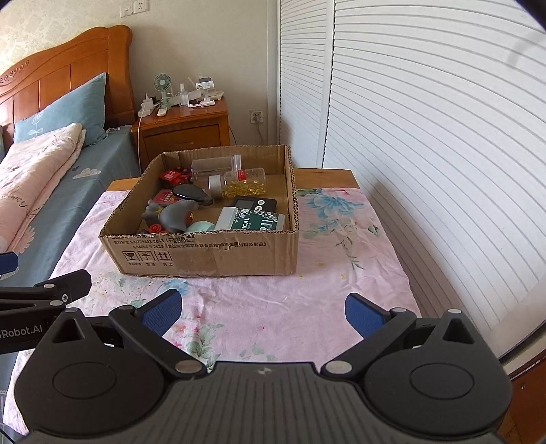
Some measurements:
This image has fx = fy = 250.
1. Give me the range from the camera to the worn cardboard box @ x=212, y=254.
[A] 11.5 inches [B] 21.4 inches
[A] 11.5 inches
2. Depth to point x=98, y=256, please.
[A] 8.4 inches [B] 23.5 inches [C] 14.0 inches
[C] 14.0 inches
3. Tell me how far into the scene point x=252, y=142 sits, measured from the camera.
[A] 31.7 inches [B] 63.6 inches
[B] 63.6 inches
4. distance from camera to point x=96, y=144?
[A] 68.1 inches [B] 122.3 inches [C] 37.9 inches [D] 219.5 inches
[C] 37.9 inches
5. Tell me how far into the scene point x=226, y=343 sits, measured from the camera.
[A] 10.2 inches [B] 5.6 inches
[A] 10.2 inches
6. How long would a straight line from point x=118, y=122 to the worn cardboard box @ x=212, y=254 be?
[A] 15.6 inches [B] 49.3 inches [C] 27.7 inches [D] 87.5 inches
[B] 49.3 inches
